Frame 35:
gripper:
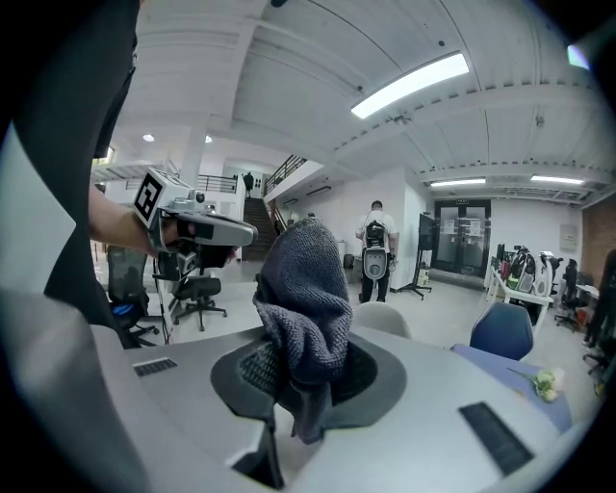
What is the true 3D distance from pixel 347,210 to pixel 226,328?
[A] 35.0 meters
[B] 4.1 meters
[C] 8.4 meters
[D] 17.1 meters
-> B
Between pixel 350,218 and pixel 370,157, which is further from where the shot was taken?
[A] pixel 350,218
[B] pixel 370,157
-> A
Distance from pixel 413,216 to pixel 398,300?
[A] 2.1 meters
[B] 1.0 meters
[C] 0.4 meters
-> A
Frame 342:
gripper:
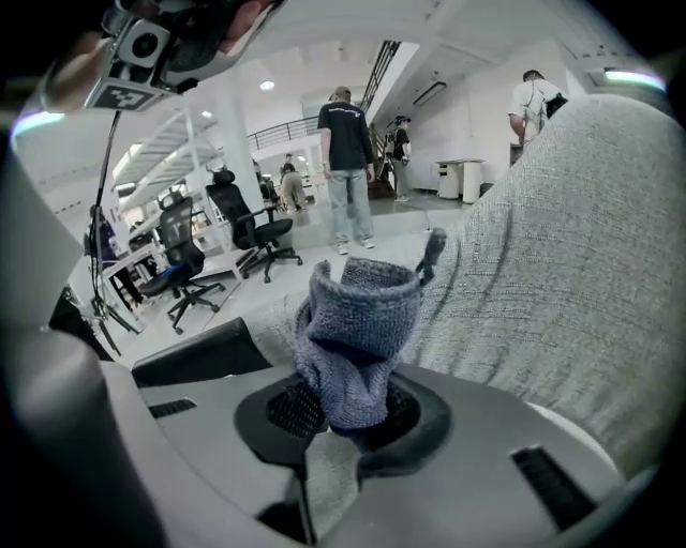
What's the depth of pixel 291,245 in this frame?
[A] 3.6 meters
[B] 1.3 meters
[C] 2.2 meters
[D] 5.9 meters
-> C
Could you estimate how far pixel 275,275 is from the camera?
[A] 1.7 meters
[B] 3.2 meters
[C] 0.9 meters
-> A
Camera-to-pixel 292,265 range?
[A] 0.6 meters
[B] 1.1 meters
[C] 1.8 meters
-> C
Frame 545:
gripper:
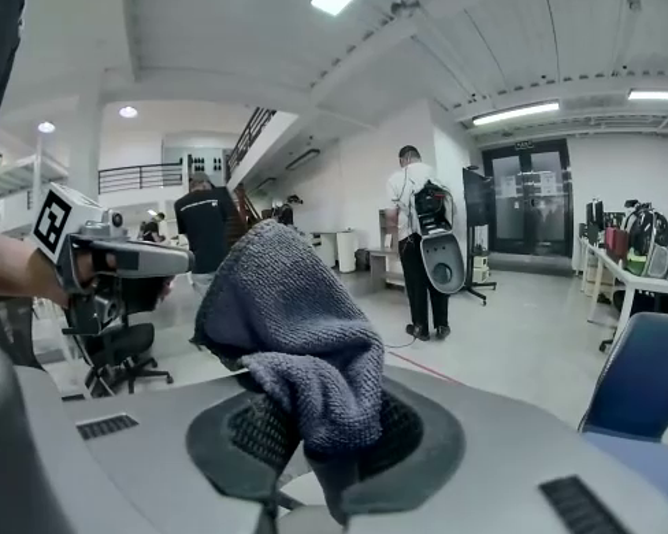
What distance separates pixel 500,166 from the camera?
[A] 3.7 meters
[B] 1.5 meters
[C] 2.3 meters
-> A
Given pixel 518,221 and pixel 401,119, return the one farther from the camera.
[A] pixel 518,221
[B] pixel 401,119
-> A
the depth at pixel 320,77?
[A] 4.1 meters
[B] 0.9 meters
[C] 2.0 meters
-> C
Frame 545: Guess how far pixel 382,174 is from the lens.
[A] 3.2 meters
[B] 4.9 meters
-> A
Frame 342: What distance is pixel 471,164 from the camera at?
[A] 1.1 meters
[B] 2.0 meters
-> B
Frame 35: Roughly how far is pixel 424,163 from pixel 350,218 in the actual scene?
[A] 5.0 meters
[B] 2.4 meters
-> B
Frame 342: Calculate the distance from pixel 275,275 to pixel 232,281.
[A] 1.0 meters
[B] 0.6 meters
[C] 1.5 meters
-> B
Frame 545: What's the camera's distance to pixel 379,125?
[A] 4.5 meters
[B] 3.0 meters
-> B
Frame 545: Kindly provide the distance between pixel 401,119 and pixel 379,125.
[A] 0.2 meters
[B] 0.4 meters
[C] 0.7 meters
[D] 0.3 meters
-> B
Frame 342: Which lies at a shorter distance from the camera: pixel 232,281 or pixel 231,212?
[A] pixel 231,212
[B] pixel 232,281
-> A
